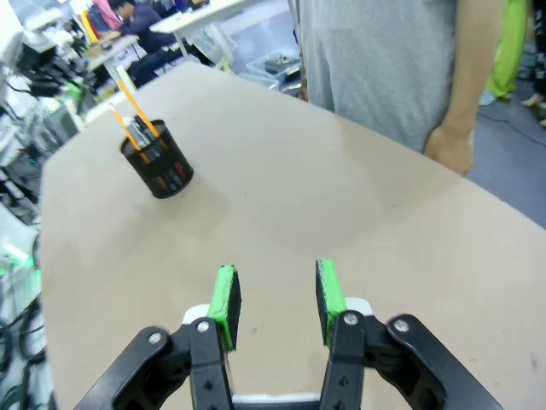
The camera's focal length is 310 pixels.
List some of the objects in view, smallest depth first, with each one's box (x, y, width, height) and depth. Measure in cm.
white table: [41, 63, 505, 347], 41.9 cm
black mesh pen holder: [120, 120, 74, 79], 43.6 cm
white table: [150, 0, 148, 58], 146.2 cm
clear plastic bin: [239, 73, 41, 18], 219.3 cm
clear plastic bin: [247, 51, 54, 32], 246.8 cm
clear plastic bag: [186, 23, 51, 41], 269.4 cm

